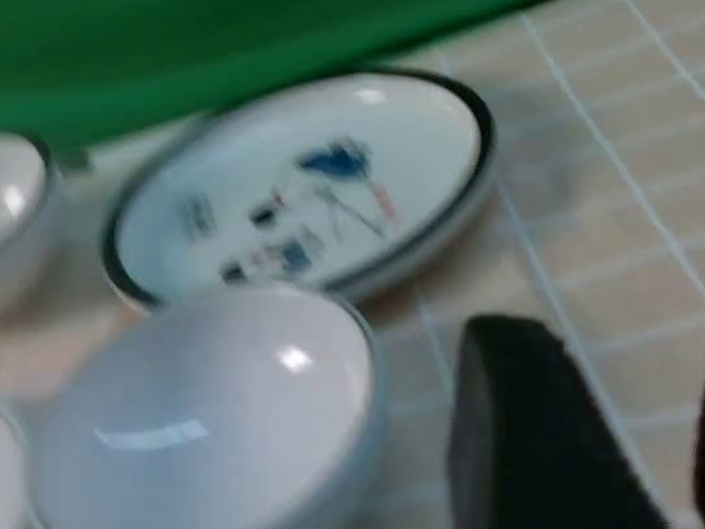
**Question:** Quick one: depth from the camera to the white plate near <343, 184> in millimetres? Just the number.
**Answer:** 569

